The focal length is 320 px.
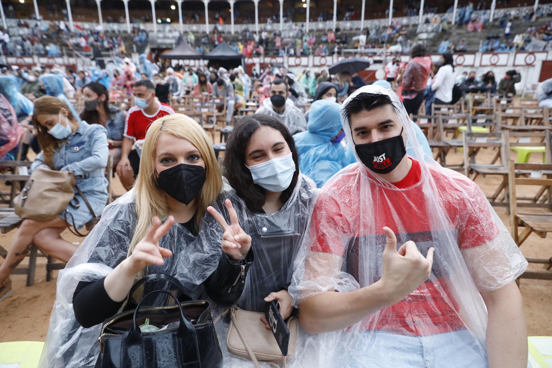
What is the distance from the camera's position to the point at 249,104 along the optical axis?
10609 millimetres

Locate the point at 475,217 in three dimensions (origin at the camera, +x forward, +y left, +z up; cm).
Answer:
(144, -90, -15)

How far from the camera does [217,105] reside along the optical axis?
11.0 m

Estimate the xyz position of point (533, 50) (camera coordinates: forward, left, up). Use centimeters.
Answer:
(2108, -1683, 873)

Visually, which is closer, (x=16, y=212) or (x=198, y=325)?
(x=198, y=325)

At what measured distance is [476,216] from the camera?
1445mm

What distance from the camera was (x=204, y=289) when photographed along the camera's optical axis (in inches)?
62.1

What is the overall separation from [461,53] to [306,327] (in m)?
24.4

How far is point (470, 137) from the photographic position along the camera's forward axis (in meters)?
5.64

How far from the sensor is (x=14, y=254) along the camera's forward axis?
2.91 meters

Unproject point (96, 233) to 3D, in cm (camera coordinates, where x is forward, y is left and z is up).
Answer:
(149, 83, -23)

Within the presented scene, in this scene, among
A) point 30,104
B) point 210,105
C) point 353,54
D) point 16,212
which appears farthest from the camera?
point 353,54

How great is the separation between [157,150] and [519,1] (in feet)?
139

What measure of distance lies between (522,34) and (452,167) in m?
24.7

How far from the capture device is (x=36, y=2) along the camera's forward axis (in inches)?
1369

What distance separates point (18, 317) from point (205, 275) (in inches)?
108

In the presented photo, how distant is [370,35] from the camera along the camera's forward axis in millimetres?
31234

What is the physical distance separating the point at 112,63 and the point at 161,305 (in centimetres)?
2484

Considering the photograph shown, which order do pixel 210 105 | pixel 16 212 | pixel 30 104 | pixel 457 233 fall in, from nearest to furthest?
1. pixel 457 233
2. pixel 16 212
3. pixel 30 104
4. pixel 210 105

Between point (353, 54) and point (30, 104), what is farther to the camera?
point (353, 54)

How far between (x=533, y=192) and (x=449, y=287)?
6199 mm

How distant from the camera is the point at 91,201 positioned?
3131 millimetres
